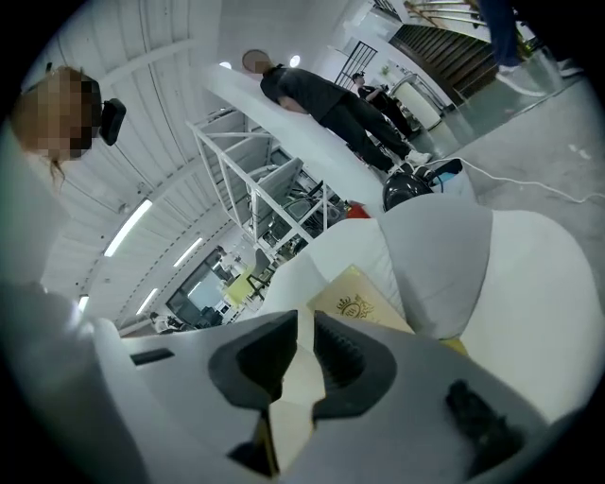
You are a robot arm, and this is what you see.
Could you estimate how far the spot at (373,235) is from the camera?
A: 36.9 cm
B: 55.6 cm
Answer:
A: 36.9 cm
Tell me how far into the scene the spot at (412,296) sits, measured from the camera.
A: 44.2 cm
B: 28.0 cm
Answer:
B: 28.0 cm
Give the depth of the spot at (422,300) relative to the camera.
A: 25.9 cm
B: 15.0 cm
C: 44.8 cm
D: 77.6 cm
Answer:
A: 25.9 cm
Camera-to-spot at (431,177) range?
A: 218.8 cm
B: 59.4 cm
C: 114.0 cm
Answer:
B: 59.4 cm
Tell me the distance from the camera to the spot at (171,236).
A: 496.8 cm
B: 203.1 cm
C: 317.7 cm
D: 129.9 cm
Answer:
C: 317.7 cm
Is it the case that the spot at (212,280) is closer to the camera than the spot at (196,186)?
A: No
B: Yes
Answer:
A: No
